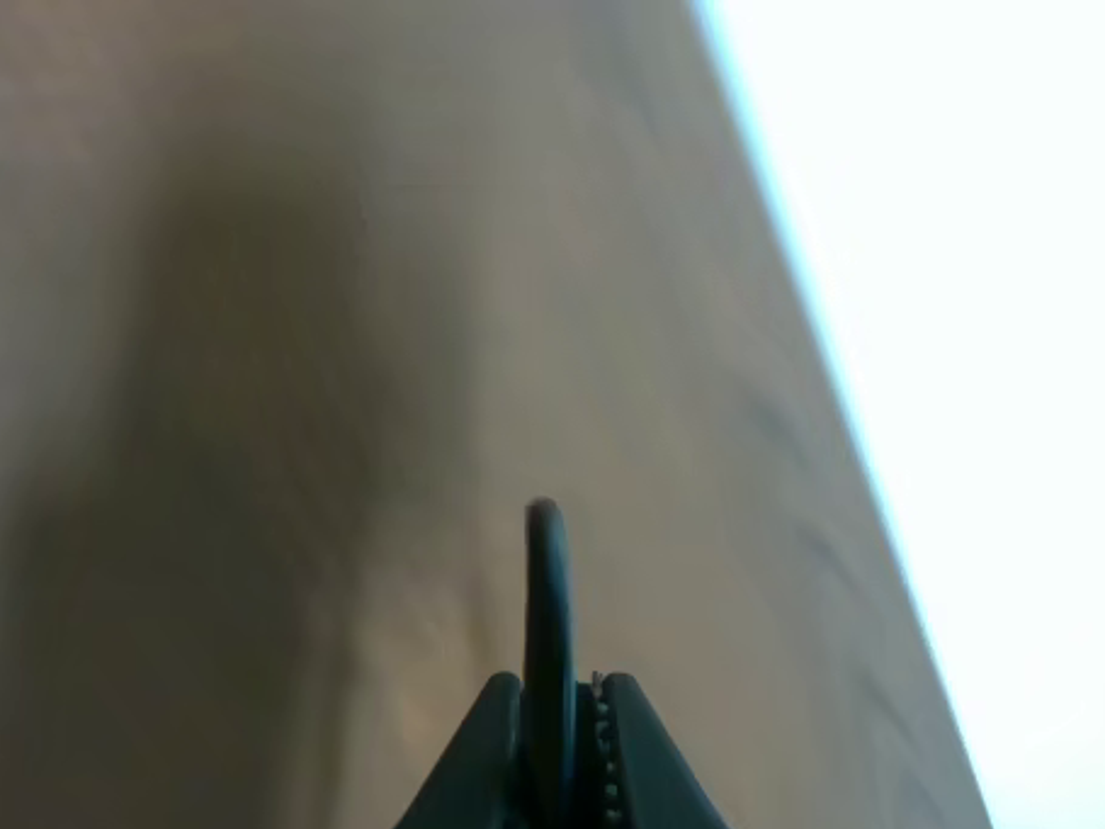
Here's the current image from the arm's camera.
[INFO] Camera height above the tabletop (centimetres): 22.4
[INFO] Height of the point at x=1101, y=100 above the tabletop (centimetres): 17.1
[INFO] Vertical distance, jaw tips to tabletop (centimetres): 15.5
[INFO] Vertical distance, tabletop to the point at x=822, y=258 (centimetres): 2.5
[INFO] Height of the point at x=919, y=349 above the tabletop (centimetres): 6.2
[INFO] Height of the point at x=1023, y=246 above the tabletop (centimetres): 12.7
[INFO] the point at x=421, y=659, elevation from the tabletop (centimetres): 0.0
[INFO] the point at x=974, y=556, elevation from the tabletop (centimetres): 5.7
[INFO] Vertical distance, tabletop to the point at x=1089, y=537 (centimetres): 12.4
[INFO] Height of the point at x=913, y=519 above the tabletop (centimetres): 2.5
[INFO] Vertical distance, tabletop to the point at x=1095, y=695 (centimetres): 10.5
